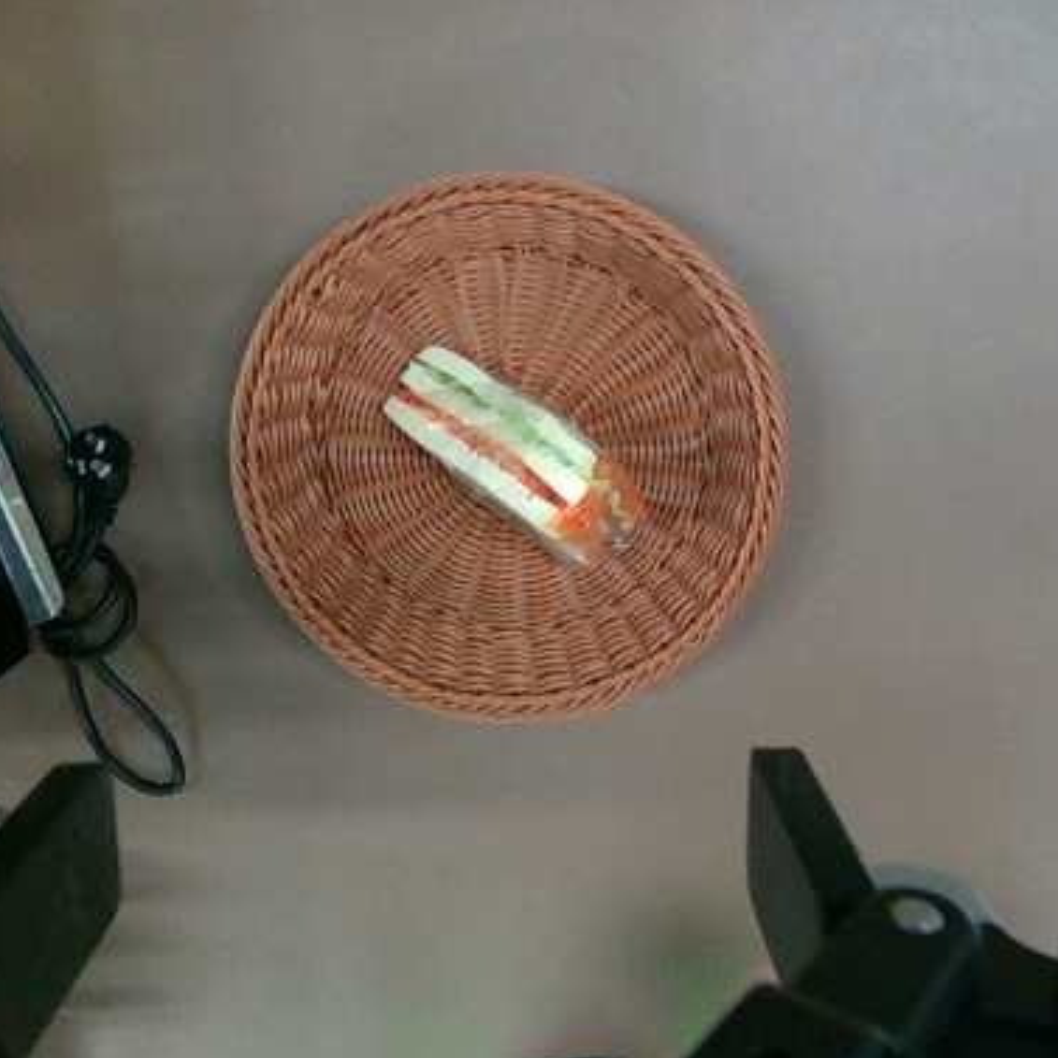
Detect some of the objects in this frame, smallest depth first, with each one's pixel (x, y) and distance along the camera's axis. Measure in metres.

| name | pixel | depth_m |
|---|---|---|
| wrapped sandwich | [512, 450] | 0.523 |
| brown wicker basket | [585, 298] | 0.596 |

